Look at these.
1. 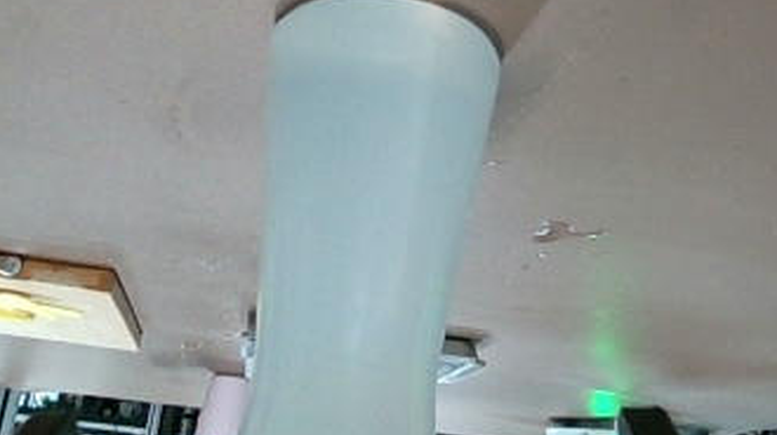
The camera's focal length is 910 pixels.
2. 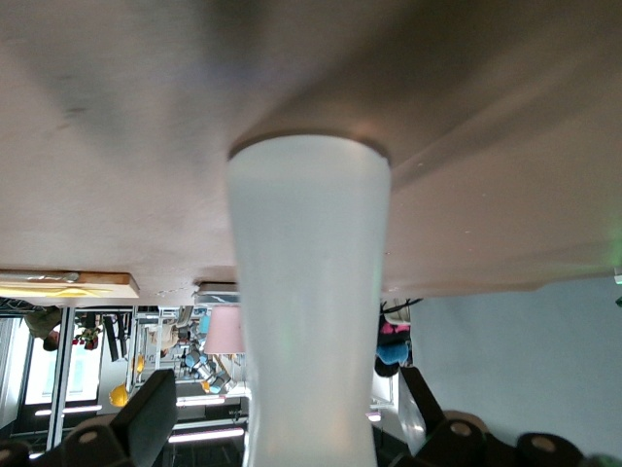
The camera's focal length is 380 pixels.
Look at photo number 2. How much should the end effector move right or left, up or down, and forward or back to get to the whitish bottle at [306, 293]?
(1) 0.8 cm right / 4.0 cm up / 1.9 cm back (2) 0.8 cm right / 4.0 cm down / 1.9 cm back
(1)
